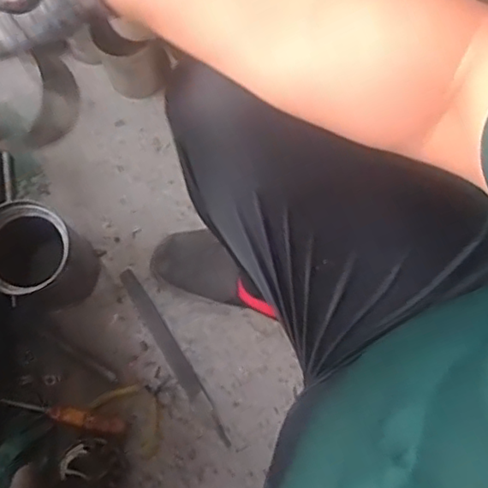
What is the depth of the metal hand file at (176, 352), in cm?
89.4
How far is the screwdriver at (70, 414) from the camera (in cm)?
85.1
